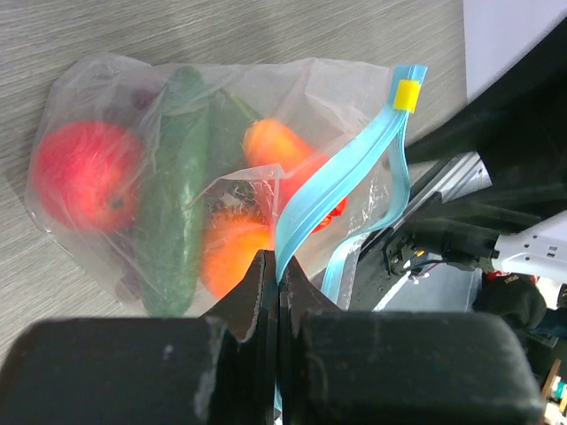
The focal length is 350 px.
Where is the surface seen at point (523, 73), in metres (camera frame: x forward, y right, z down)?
(0.191, 0.133, -0.078)

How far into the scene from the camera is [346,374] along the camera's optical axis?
0.03 metres

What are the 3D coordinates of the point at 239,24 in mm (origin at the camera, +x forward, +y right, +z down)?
(336, -43, -185)

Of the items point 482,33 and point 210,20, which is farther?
point 482,33

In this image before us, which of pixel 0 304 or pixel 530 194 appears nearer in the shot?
pixel 530 194

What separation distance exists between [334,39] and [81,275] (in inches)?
14.81

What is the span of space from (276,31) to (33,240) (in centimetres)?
29.9

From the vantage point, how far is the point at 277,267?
117 millimetres

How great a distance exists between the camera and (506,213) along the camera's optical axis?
0.21 meters

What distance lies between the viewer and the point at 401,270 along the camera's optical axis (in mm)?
625

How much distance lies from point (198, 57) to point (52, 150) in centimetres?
14.9

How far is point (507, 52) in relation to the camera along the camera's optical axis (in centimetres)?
63.5

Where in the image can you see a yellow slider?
(407, 94)

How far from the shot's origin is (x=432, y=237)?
0.60m

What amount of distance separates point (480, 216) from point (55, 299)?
317 millimetres

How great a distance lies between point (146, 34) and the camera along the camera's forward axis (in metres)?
0.28

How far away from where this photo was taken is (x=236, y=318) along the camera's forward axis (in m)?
0.08

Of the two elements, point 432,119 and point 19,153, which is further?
point 432,119
